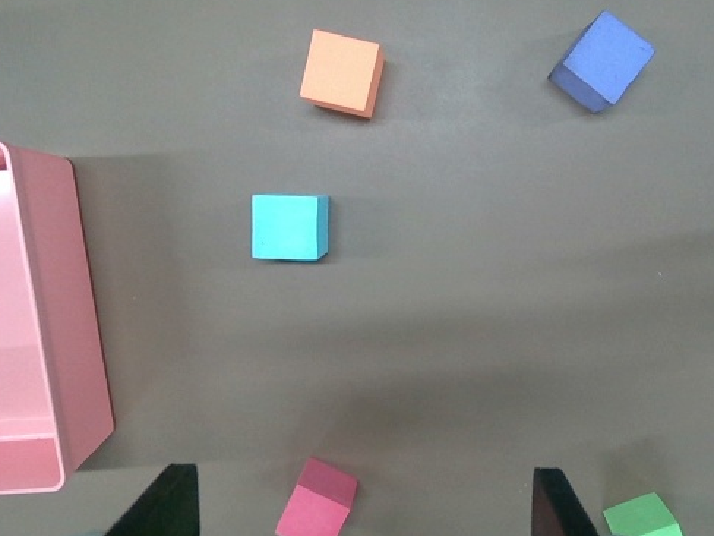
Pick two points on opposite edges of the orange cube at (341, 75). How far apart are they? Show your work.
Actual size ≈ 6.4 cm
Edges: (334, 109), (350, 37)
Size in the image = √((350 − 334)² + (109 − 37)²) = 74 px
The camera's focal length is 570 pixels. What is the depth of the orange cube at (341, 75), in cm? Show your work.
Depth = focal length × actual size / size in the image = 570 × 6.4 / 74 = 49.3 cm
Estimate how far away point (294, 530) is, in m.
0.561
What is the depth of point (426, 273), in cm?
58.5
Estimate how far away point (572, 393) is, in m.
0.597
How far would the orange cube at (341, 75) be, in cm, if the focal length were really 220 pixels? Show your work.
Depth = focal length × actual size / size in the image = 220 × 6.4 / 74 = 19.0 cm
